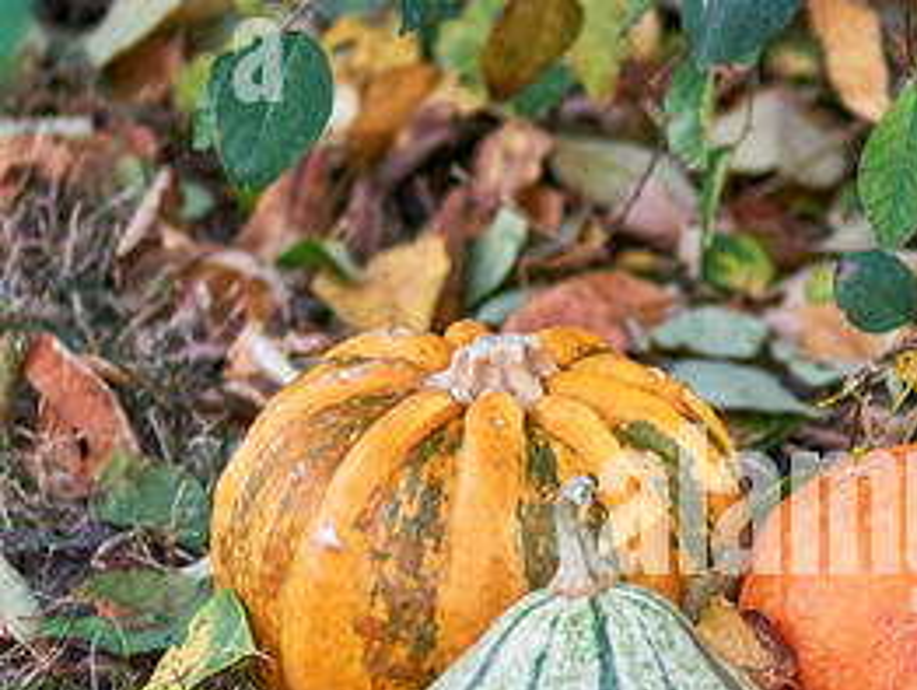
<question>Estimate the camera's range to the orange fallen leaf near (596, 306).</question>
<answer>Relative to the camera, the orange fallen leaf near (596, 306) sits at a depth of 131.6 cm.</answer>
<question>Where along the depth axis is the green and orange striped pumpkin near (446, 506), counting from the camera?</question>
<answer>From the viewpoint of this photo, the green and orange striped pumpkin near (446, 506) is 99.5 cm away.</answer>
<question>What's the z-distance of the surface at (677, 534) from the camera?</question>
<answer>The distance from the camera to the surface at (677, 534) is 103.2 cm.</answer>
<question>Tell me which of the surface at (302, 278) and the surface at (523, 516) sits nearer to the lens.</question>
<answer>When the surface at (302, 278) and the surface at (523, 516) are compared by distance to the camera, the closer is the surface at (523, 516).</answer>
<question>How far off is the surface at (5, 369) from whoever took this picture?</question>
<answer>Seen from the camera, the surface at (5, 369) lies at a depth of 123.2 cm.</answer>
